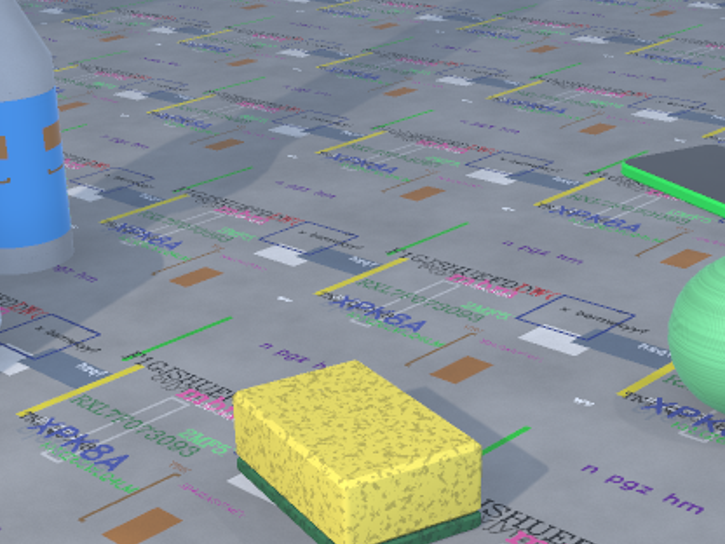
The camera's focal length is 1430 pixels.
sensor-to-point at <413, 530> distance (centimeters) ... 49.0
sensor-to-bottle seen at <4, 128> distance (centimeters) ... 73.1
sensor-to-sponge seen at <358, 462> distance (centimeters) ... 48.2
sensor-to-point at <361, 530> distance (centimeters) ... 47.8
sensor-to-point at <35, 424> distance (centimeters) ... 59.0
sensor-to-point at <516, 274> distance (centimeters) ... 73.8
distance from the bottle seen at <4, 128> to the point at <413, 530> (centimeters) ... 35.4
